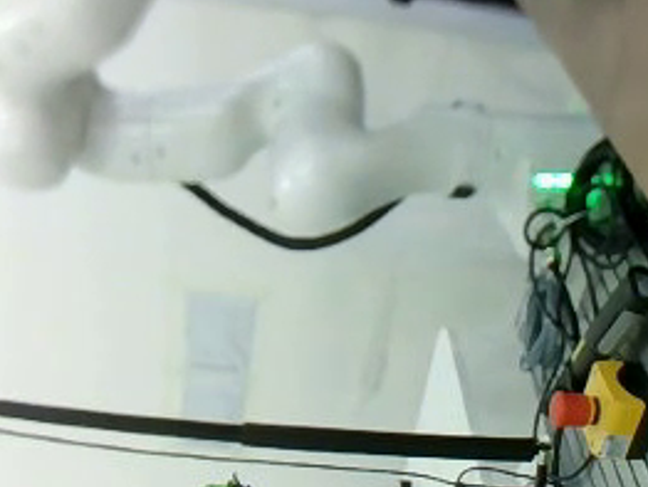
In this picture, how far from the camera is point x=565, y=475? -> 40.2 inches
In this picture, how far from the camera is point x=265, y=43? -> 79.1 inches
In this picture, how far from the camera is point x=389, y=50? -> 79.7 inches
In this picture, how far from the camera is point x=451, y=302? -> 88.3 inches
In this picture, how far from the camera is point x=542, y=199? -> 41.0 inches
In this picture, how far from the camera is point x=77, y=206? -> 80.7 inches
